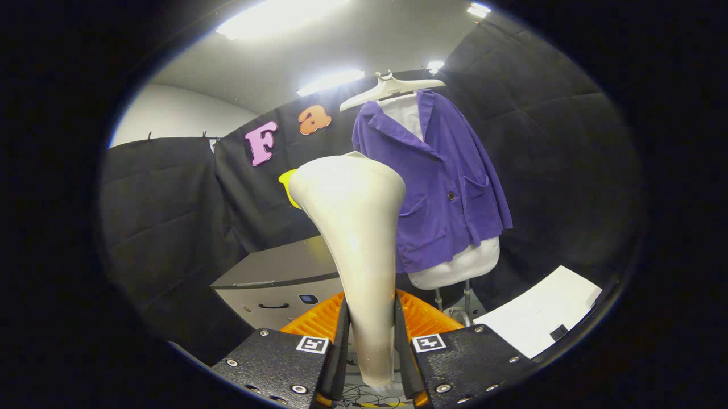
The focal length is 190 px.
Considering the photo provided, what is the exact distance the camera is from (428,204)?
50.1cm

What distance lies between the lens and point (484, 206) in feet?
1.479

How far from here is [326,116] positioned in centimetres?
106.0

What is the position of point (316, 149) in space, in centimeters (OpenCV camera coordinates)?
(-33.7, -46.0, 108.7)

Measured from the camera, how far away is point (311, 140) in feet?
3.543

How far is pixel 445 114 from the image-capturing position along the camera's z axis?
0.418m

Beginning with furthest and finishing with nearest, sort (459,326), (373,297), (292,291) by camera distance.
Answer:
(292,291) > (373,297) > (459,326)

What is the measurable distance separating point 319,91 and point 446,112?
3.568ft

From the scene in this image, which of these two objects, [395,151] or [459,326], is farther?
[395,151]

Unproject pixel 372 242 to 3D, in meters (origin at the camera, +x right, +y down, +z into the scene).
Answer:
(0.002, 0.024, 0.124)

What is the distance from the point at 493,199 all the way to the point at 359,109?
0.524 m

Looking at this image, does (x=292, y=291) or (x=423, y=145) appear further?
(x=423, y=145)

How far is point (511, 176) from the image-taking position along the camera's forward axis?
31.70 inches

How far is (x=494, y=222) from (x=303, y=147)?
1.131m

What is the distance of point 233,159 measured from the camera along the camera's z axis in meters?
1.040

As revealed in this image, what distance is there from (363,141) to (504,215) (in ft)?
1.565

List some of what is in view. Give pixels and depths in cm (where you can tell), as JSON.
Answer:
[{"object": "grey cabinet", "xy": [278, 278], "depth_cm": 39.8}, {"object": "white dress form", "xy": [460, 264], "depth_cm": 47.1}, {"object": "cream-white garment steamer", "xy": [355, 227], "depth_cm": 12.4}, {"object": "purple jacket", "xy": [449, 182], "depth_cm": 47.0}, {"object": "white board", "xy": [540, 312]}, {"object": "white hanger", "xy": [392, 88]}]

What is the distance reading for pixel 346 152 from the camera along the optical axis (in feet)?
3.552
